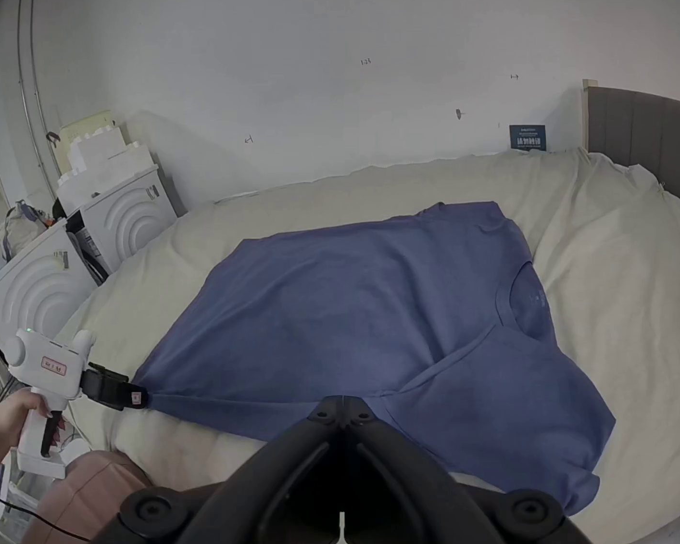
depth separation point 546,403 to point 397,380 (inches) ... 3.1
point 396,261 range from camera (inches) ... 17.2
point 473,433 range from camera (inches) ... 7.7
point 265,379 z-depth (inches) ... 12.4
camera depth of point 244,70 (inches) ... 39.9
